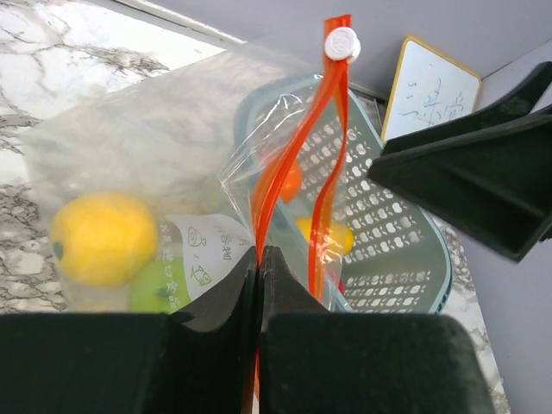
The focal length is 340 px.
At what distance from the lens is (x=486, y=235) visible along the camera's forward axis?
157 millimetres

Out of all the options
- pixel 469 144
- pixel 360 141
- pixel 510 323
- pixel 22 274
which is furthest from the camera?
pixel 510 323

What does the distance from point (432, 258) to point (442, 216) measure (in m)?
0.273

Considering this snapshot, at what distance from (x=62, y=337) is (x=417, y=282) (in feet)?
1.403

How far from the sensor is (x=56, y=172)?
1.169 ft

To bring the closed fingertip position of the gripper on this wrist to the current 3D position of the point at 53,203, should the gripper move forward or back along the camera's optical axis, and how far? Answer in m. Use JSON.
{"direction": "forward", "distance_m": 0.197}

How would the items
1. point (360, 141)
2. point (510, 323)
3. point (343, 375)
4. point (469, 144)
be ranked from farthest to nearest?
1. point (510, 323)
2. point (360, 141)
3. point (469, 144)
4. point (343, 375)

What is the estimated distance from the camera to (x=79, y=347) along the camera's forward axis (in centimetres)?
3.1

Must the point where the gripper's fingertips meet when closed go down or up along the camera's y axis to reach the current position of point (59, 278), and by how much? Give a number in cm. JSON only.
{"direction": "down", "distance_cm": 4.7}

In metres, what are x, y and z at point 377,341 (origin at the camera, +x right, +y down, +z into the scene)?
(0.009, 0.012, 0.031)

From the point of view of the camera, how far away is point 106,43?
43.6 centimetres

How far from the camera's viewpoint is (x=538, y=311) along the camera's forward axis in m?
0.685

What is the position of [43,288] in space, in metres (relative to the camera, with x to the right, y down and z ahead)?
(-0.225, 0.074, 0.320)

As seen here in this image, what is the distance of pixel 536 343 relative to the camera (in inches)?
27.07

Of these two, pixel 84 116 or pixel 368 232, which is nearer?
pixel 84 116

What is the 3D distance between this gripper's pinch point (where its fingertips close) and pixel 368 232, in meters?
0.350

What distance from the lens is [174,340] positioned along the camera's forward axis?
0.035 m

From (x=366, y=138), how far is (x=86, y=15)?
1.292ft

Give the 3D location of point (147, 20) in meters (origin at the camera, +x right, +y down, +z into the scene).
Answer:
(-0.190, -0.277, 0.485)

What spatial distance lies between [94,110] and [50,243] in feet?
0.543

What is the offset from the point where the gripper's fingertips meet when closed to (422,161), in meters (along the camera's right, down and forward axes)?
(0.078, -0.043, 0.019)

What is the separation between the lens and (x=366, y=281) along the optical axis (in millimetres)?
478

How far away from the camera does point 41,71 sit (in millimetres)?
380

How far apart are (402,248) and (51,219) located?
0.408m

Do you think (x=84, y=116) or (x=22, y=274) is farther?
(x=84, y=116)

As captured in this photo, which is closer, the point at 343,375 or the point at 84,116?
the point at 343,375

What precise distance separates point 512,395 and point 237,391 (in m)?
0.903
